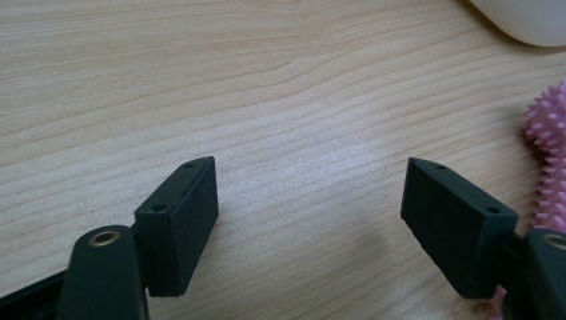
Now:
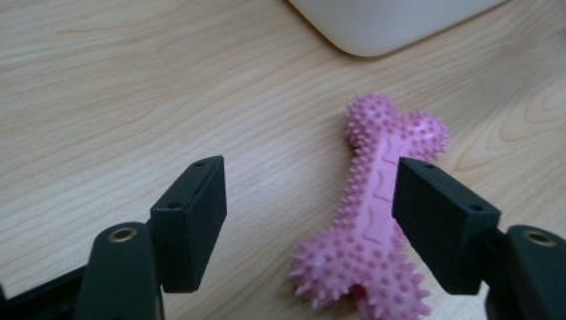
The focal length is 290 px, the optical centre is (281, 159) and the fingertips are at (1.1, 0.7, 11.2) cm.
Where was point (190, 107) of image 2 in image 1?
[332, 66]
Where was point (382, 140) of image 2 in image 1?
out of view
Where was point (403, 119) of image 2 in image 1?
out of view
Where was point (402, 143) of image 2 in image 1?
out of view
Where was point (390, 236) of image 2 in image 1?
out of view
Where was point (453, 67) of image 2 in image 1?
out of view
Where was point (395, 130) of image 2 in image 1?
out of view
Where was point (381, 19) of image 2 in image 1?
out of view
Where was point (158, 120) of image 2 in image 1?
[296, 74]
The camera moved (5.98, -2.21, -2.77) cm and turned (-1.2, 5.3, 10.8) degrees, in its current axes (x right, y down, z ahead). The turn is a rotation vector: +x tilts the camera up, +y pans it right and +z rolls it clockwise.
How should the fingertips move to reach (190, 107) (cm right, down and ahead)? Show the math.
Match in image 1: (332, 66)
Lens distortion: small
Corrected for the turn = (332, 66) rotated by (1.2, -5.3, -10.8) degrees = (286, 55)
Disparity in x = 286 − 190 = 96 px
Pixels from centre = 286 − 281 = 5 px
Depth = (focal length × move right − pixels from centre × move ahead) ÷ disparity = (290 × 5.98 − 5 × (-2.77)) ÷ 96 = (1734.2 − (-13.85)) ÷ 96 = 1748.05 ÷ 96 = 18.2 cm
Right of the camera = (x − centre x) × depth ÷ focal length = (190 − 281) × 18.2 ÷ 290 = -5.7 cm
Down from the camera = (y − centre y) × depth ÷ focal length = (107 − 159) × 18.2 ÷ 290 = -3.3 cm
From the fingertips = (right, down, depth) − fingertips = (-5.7, -3.3, 18.2) − (1.1, 0.7, 11.2) = (-6.8, -4.0, 7.0) cm
Between the fingers? no
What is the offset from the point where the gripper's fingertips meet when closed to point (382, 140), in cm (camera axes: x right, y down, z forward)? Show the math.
Match in image 1: out of view, so can't triangulate
Depth ≈ 14.7 cm
Right of the camera = (x − centre x) × depth ÷ focal length = (382 − 281) × 14.7 ÷ 290 = 5.1 cm
Down from the camera = (y − centre y) × depth ÷ focal length = (140 − 159) × 14.7 ÷ 290 = -1.0 cm
From the fingertips = (right, down, depth) − fingertips = (5.1, -1.0, 14.7) − (1.1, 0.7, 11.2) = (4.0, -1.7, 3.5) cm
Between the fingers? no
